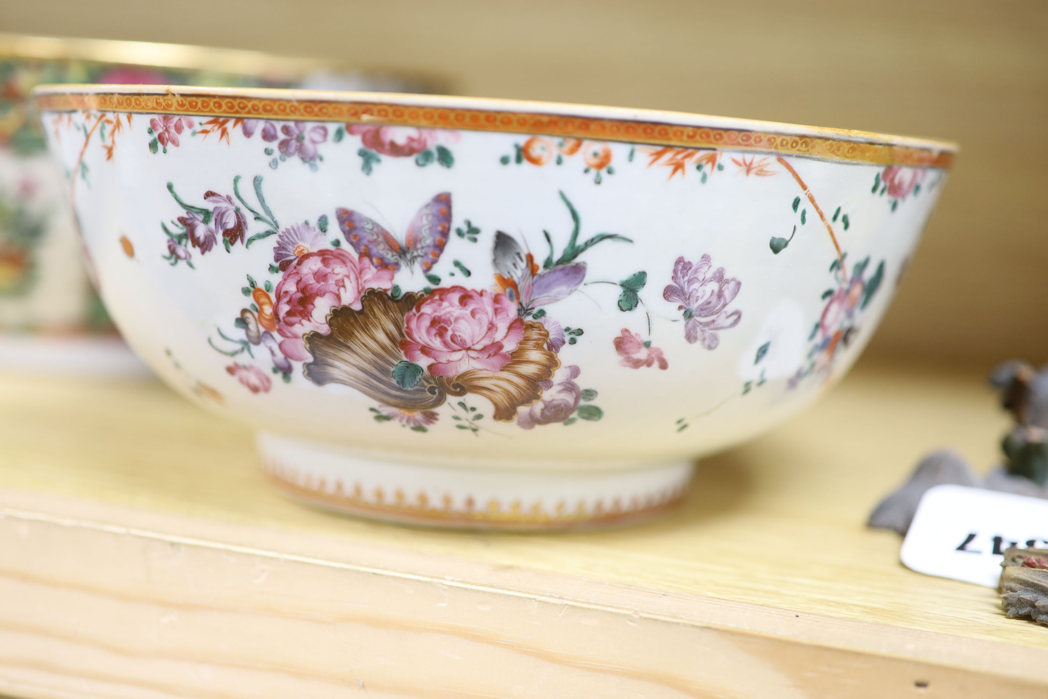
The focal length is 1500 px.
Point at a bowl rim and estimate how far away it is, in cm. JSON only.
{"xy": [504, 122], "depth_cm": 38.9}
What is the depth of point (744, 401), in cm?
44.6
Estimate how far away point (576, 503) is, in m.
0.462
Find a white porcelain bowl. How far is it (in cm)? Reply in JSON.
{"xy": [483, 281], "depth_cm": 40.2}
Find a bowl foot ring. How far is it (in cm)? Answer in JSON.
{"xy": [472, 490], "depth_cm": 45.4}
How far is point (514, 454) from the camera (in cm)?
44.0
